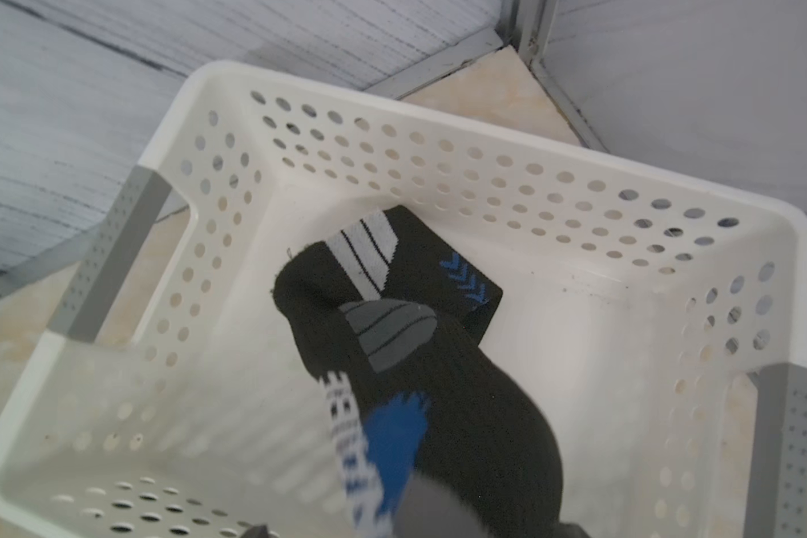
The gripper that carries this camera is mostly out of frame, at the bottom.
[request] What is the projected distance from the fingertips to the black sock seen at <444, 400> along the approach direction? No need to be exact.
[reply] ~7 cm
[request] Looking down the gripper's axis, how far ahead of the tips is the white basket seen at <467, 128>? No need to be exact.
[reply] ~13 cm
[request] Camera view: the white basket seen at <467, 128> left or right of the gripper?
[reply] Right
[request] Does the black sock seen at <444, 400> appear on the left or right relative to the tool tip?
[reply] Right
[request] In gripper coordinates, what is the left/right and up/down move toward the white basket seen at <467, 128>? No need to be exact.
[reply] Right: 2 cm, up: 8 cm
